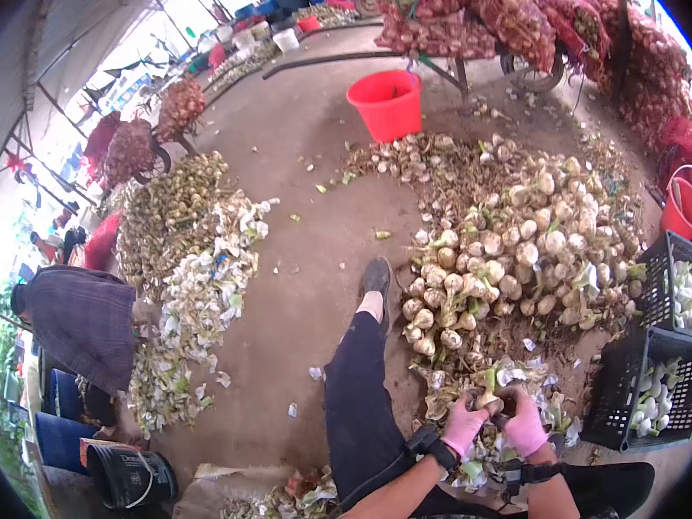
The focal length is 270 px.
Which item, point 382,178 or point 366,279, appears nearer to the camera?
point 366,279

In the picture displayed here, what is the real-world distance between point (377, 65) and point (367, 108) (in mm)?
904

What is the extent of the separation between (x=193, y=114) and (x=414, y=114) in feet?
4.412

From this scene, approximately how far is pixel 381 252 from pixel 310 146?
73.3 cm

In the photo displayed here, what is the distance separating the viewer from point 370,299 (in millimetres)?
707

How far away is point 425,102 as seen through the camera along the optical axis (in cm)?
115.7

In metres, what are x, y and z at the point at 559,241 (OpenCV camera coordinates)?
(0.527, -0.042, 0.499)

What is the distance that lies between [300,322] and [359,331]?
1.130 feet

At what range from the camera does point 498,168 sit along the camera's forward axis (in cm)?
81.6

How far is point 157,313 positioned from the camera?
44.43 inches

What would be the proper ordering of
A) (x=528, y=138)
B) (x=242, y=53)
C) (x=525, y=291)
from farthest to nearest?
1. (x=242, y=53)
2. (x=528, y=138)
3. (x=525, y=291)

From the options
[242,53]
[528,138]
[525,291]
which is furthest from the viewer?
[242,53]

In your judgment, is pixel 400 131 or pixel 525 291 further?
pixel 400 131

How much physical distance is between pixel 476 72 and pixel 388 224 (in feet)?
4.136

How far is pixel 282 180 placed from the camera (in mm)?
1196

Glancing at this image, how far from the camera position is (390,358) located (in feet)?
2.358

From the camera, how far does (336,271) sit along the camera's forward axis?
2.921 feet

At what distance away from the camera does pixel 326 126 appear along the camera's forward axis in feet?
4.314

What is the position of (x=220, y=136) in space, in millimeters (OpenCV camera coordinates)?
(-973, -959, 1741)

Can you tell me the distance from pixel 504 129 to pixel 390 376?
42.70 inches

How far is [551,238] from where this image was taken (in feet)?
1.694

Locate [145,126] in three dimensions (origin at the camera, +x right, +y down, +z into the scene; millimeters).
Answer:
(-1600, -1059, 1459)
